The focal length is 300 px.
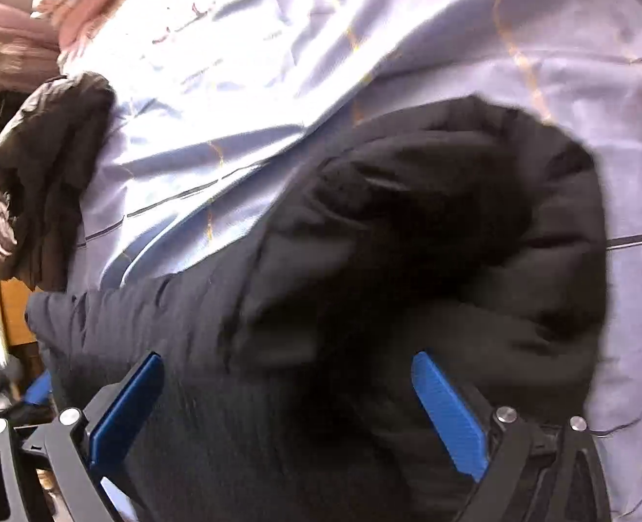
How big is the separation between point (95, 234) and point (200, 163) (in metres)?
0.231

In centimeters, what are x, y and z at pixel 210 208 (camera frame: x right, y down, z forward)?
(-10.5, -5.1, 27.2)

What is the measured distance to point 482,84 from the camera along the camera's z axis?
185 mm

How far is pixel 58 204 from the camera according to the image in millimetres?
342

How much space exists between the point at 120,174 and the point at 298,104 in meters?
0.269

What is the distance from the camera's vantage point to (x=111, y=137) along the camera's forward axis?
0.342 metres

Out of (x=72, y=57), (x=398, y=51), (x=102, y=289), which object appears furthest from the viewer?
(x=72, y=57)

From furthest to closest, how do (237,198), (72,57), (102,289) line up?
1. (72,57)
2. (102,289)
3. (237,198)

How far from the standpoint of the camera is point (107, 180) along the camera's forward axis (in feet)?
1.120

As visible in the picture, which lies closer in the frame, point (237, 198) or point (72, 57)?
point (237, 198)

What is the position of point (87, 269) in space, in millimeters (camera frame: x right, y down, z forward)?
(-366, 11, 369)

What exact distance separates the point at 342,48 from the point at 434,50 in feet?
0.269

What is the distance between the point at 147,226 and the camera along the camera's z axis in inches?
11.90

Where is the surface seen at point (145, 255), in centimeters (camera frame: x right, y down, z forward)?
(-20.0, -0.7, 30.3)

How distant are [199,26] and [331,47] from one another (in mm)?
209

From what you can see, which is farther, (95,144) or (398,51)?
(95,144)

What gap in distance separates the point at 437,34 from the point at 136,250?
39.0 cm

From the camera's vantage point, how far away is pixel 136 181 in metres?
0.316

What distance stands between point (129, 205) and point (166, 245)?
0.094 meters

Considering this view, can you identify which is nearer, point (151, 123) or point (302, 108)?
point (302, 108)

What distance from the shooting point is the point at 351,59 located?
0.217 metres

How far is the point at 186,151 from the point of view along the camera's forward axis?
280mm

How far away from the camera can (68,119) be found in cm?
28.0
